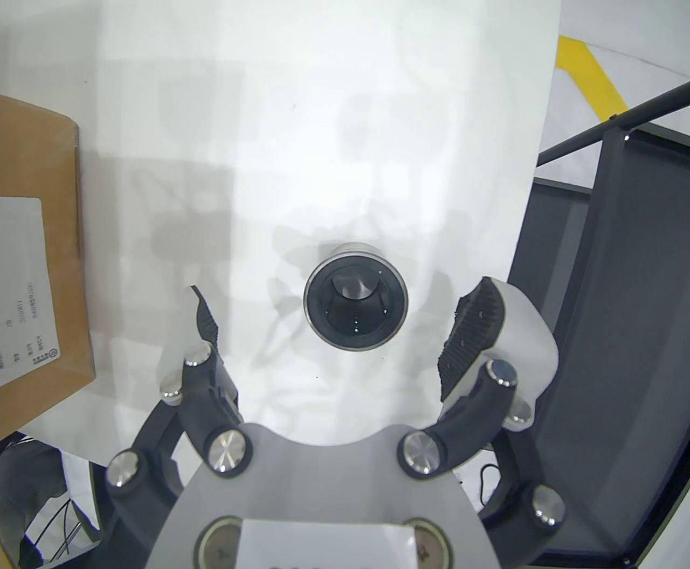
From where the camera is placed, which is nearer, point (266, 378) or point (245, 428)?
point (245, 428)

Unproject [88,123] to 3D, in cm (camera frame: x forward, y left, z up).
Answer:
(18.9, 20.0, 12.1)

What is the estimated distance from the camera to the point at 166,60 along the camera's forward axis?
0.17 metres

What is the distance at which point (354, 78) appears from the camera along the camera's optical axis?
16.4 centimetres

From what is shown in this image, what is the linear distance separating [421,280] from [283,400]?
15.0 cm

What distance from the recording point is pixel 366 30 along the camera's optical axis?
158 mm

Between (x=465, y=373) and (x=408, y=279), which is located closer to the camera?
(x=465, y=373)

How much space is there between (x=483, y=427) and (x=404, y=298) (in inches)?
2.53

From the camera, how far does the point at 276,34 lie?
163 millimetres

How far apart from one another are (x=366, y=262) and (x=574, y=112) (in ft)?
3.37

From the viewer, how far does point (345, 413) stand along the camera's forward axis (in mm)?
211

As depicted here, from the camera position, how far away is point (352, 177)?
176mm

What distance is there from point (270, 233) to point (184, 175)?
0.259 ft

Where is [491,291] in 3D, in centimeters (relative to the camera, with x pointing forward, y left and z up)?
(9.0, -5.5, -0.6)

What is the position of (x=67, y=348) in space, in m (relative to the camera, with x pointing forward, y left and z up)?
(0.200, 0.227, -0.063)

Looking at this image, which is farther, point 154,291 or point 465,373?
point 154,291

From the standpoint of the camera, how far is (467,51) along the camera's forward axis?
0.15 m

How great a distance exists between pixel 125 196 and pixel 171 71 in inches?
3.95

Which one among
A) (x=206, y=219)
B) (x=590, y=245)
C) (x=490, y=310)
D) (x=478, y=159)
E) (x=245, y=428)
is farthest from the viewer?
(x=590, y=245)

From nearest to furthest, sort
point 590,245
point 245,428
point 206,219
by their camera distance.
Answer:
point 245,428, point 206,219, point 590,245

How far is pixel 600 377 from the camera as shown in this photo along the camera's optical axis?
381 millimetres

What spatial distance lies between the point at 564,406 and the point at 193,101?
626 millimetres

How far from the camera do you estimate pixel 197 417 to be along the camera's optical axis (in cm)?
7.0
